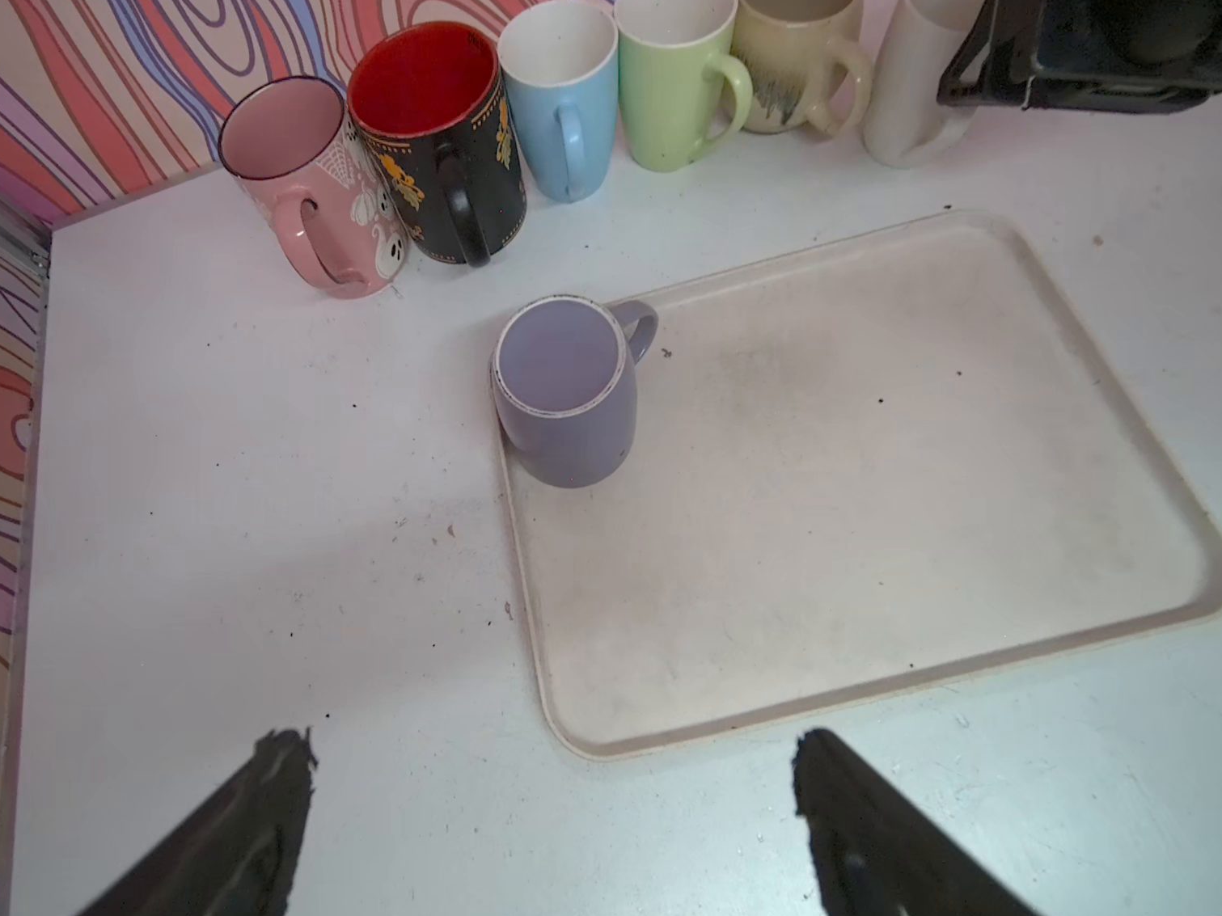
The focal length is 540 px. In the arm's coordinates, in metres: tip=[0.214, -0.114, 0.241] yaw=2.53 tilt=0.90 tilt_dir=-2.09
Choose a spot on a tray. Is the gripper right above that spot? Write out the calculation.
Tray: pixel (864, 500)
Where the gripper would land: (595, 737)
Offset right in the picture: about 0.170 m
Offset up in the picture: about 0.120 m
Picture right, in the arm's axes = (cos(yaw), sin(yaw)) = (cos(2.53), sin(2.53)) = (-0.819, 0.574)
Picture up, in the arm's axes = (-sin(yaw), cos(yaw)) = (-0.574, -0.819)
Move = offset right * picture right + offset up * picture up = 0.170 * (-0.819, 0.574) + 0.120 * (-0.574, -0.819) = (-0.208, -0.001) m
Target = tip + move = (0.214, -0.114) + (-0.208, -0.001) = (0.006, -0.115) m
Length of the move = sqrt((-0.208)^2 + (-0.001)^2) = 0.208 m
Lined up (within 0.02 m)? 0.208 >= 0.02, so no
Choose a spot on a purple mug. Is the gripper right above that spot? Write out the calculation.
Purple mug: pixel (570, 418)
Where the gripper would land: (595, 737)
Offset right in the picture: about -0.004 m
Offset up in the picture: about 0.143 m
Picture right, in the arm's axes = (cos(yaw), sin(yaw)) = (cos(2.53), sin(2.53)) = (-0.819, 0.574)
Picture up, in the arm's axes = (-sin(yaw), cos(yaw)) = (-0.574, -0.819)
Move = offset right * picture right + offset up * picture up = -0.004 * (-0.819, 0.574) + 0.143 * (-0.574, -0.819) = (-0.079, -0.119) m
Target = tip + move = (0.214, -0.114) + (-0.079, -0.119) = (0.135, -0.233) m
Length of the move = sqrt((-0.079)^2 + (-0.119)^2) = 0.143 m
Lined up (within 0.02 m)? 0.143 >= 0.02, so no
